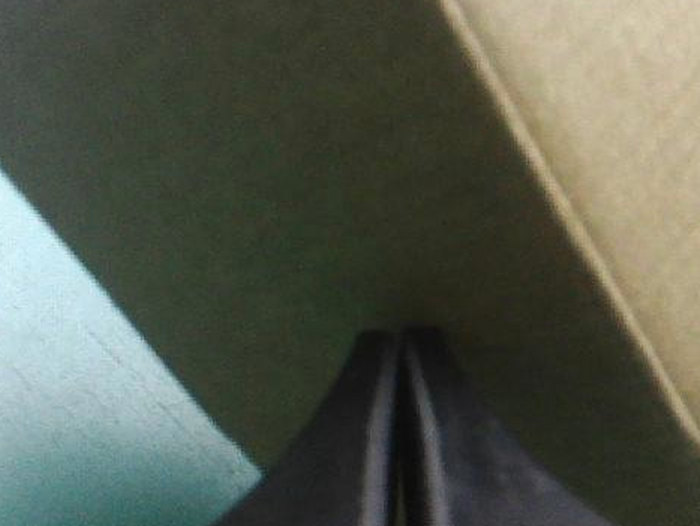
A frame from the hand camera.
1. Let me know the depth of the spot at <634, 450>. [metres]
0.118 metres
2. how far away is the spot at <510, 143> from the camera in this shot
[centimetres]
9.6 centimetres
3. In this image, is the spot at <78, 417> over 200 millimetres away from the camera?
Yes
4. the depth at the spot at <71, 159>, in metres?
0.132 metres
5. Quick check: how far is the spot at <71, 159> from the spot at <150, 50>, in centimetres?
3.1 centimetres
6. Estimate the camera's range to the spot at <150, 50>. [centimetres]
11.1 centimetres
